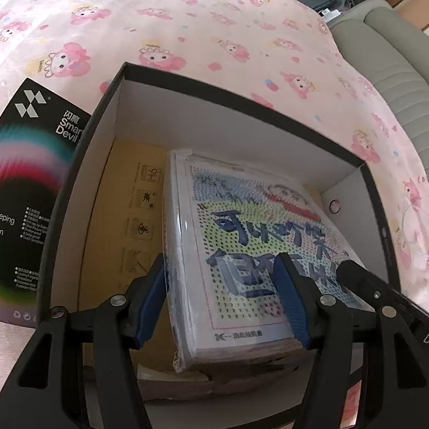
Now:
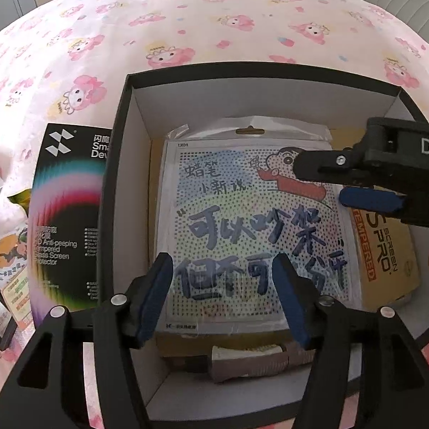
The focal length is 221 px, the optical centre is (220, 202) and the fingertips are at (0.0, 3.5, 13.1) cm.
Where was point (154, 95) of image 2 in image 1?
[136, 93]
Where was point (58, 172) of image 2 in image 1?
[17, 135]
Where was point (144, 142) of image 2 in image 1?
[109, 138]
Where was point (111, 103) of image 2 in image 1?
[91, 83]
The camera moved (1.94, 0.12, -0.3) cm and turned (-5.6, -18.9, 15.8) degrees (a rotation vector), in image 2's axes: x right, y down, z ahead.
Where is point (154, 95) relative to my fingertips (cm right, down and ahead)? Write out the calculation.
In image 1: (136, 93)
Lens distortion: too large to triangulate
Depth ≈ 16.8 cm
Right of the camera ≈ -5.6 cm
Down from the camera ≈ -9.2 cm
From the fingertips = (right, down, depth) - fingertips = (-5.6, -9.2, 16.8) - (0.0, 3.5, 13.1) = (-5.6, -12.7, 3.7) cm
Between the fingers? no
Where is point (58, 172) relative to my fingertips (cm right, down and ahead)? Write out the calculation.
In image 1: (17, 135)
Lens distortion: too large to triangulate
Depth ≈ 14.9 cm
Right of the camera ≈ -13.8 cm
Down from the camera ≈ -2.5 cm
From the fingertips = (right, down, depth) - fingertips = (-13.8, -2.5, 14.9) - (0.0, 3.5, 13.1) = (-13.8, -6.0, 1.8) cm
Between the fingers? no
